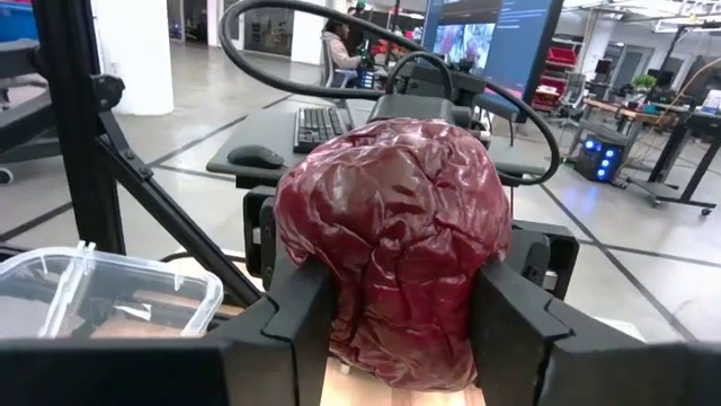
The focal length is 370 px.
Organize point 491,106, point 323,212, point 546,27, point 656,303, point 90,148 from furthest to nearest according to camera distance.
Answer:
1. point 656,303
2. point 491,106
3. point 546,27
4. point 90,148
5. point 323,212

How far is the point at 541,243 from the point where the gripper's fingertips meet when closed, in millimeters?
100

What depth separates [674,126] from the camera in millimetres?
3560

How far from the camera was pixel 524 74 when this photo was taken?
0.620m

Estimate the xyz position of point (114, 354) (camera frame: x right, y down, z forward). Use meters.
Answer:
(-0.023, 0.014, 0.034)

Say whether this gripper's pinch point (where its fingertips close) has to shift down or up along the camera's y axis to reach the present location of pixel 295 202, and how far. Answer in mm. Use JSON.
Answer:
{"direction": "up", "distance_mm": 19}

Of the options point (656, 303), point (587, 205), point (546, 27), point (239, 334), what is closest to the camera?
point (239, 334)

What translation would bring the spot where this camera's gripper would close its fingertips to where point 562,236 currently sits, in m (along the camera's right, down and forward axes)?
(0.093, -0.002, 0.077)

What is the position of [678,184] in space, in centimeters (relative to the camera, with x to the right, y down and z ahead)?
(336.9, -21.5, 385.2)

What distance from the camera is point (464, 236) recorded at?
0.091 metres

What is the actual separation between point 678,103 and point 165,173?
15.065ft

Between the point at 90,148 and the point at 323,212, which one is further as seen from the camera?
the point at 90,148

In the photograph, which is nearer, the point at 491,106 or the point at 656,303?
the point at 491,106

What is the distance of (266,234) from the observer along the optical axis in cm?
20.4

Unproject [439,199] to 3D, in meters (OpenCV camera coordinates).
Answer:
(0.020, -0.001, 0.093)

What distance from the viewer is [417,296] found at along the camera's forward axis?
91 millimetres

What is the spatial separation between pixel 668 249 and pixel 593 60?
284.7 centimetres

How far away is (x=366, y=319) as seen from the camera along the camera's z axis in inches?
3.81

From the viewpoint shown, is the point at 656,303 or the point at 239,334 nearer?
the point at 239,334

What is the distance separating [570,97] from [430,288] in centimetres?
555.6

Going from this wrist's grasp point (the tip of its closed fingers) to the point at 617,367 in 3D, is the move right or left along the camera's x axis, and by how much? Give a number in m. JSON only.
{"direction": "right", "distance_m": 0.023}

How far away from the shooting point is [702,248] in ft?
9.559

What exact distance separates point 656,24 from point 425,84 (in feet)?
18.367

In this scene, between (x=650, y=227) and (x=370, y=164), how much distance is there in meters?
3.977

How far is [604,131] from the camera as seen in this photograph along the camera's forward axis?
4.253m

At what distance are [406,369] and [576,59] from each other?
564.4cm

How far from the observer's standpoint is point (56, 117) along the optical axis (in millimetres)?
360
